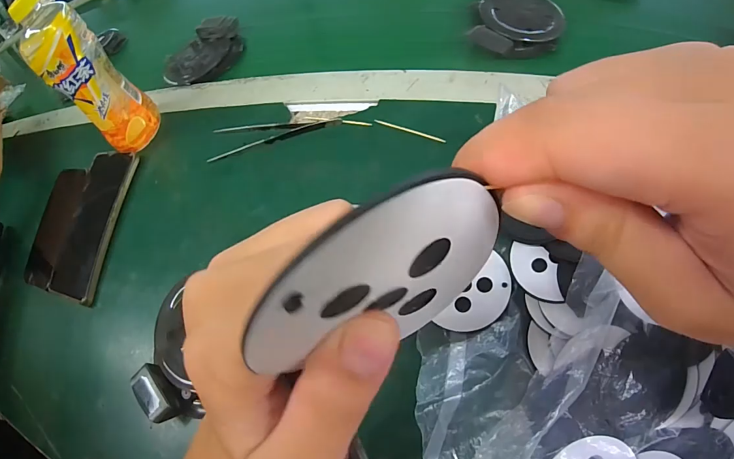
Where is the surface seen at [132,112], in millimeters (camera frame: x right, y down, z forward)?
(-240, -115, 345)

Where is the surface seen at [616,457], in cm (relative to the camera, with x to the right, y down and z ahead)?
(14.3, 13.7, 17.5)

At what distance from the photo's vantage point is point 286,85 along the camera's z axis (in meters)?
0.373

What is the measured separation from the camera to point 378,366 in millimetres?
87

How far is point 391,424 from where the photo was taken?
0.233 m

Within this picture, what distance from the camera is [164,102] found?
399mm

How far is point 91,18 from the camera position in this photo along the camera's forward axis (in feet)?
2.617

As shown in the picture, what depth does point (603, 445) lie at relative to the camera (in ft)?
0.592

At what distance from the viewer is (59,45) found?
9.42 inches

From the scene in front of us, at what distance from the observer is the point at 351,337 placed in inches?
3.31

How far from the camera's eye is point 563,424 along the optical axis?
7.67 inches
